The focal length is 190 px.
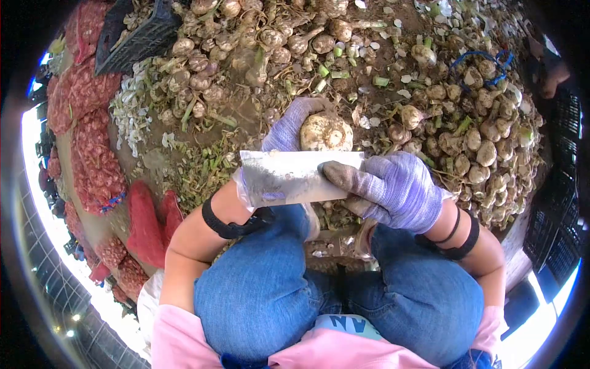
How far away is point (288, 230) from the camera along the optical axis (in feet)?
1.100

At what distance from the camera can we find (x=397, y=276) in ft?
0.700

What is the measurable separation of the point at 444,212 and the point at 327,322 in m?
0.192

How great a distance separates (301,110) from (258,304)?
0.627 feet

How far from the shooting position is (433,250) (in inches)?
8.37

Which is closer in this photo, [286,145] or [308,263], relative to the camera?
[286,145]

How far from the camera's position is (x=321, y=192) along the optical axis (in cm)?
17.9

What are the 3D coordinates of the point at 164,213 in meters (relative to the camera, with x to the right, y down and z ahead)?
(-0.601, 0.131, 0.641)

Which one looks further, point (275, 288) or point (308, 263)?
point (308, 263)

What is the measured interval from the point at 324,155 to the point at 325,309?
0.304 m

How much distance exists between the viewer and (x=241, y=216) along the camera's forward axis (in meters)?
0.235

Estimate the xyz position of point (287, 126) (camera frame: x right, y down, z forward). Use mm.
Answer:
(-16, -56, 182)

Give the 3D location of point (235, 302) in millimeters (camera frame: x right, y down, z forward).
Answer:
(-60, 106, 135)

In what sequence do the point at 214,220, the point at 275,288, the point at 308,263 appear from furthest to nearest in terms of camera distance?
the point at 308,263 → the point at 214,220 → the point at 275,288

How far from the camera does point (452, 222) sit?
0.176 metres

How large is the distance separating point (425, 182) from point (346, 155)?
9.8 centimetres

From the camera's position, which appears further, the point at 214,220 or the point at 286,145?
the point at 214,220

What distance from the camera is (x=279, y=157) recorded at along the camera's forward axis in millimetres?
164

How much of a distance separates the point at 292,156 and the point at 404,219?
0.446ft

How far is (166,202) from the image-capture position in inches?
25.15

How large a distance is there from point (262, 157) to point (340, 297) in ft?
1.082

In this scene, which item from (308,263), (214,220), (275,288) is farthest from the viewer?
(308,263)

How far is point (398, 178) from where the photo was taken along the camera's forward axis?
17.1cm
